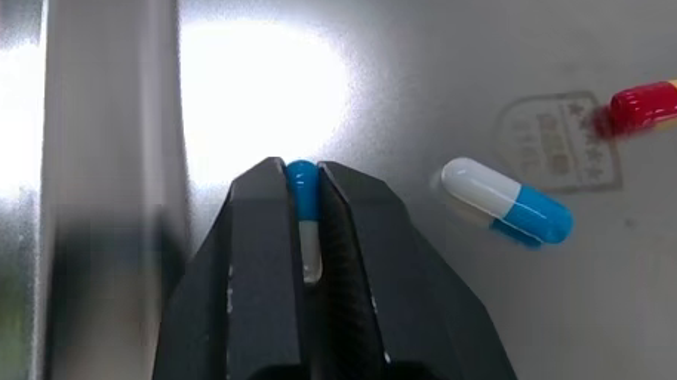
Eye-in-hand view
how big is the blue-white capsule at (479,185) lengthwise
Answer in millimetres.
About 24 mm.

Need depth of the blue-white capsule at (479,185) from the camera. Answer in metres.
0.102 m, roughly.

